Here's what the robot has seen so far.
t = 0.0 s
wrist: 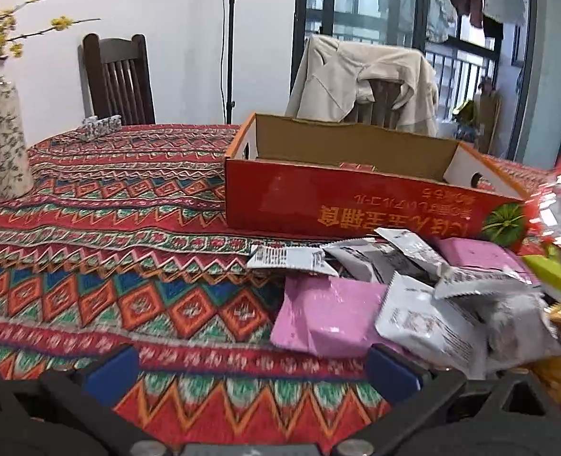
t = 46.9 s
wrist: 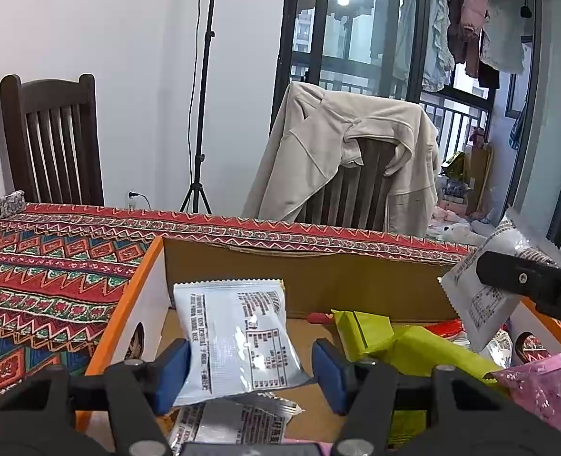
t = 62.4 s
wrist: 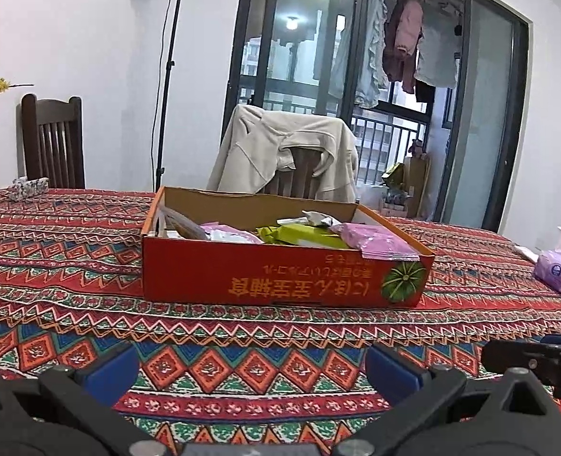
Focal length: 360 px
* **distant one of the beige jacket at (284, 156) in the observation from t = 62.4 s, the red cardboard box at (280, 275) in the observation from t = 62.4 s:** The beige jacket.
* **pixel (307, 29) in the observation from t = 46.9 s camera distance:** 66.5in.
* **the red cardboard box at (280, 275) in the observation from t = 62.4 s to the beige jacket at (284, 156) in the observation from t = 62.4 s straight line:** 40.6in.
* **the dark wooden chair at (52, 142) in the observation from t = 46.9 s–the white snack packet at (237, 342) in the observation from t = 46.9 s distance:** 32.4in.
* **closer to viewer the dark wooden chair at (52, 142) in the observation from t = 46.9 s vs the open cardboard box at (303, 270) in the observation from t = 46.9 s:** The open cardboard box.
